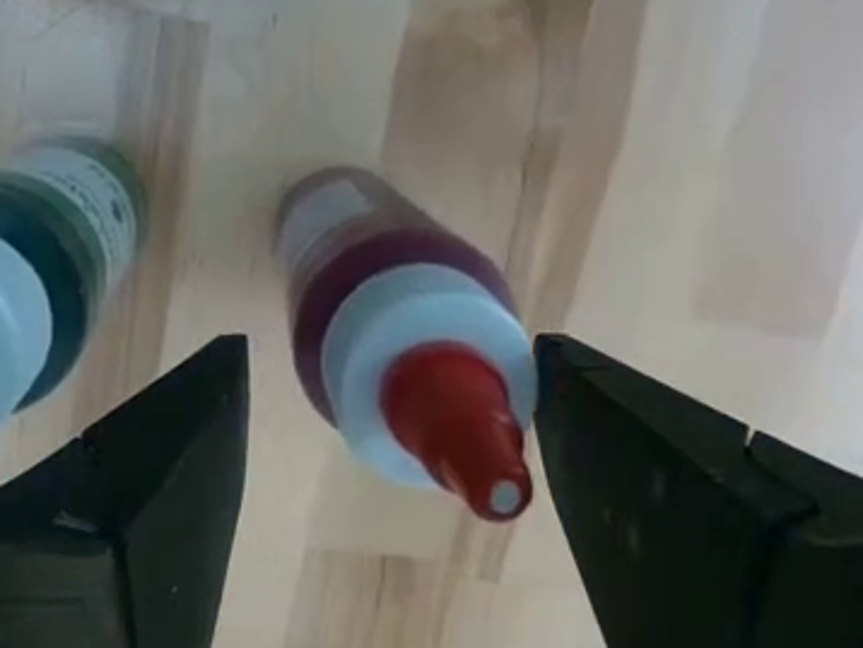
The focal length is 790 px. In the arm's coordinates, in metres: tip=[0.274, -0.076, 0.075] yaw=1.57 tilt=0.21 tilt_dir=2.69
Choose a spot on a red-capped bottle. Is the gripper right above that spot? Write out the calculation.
Red-capped bottle: pixel (415, 364)
Going straight down, the gripper lands at: (408, 379)
Offset right in the picture ~ -0.002 m
Offset up in the picture ~ 0.007 m
Picture right, in the arm's axes = (cos(yaw), sin(yaw)) = (cos(1.57), sin(1.57)) = (0.001, 1.000)
Picture up, in the arm's axes = (-sin(yaw), cos(yaw)) = (-1.000, 0.001)
Move = offset right * picture right + offset up * picture up = -0.002 * (0.001, 1.000) + 0.007 * (-1.000, 0.001) = (-0.007, -0.002) m
Goal = tip + move = (0.274, -0.076) + (-0.007, -0.002) = (0.267, -0.078) m
Length of the move = sqrt((-0.007)**2 + (-0.002)**2) = 0.007 m
Lined up (within 0.02 m)? 0.007 < 0.02, so yes
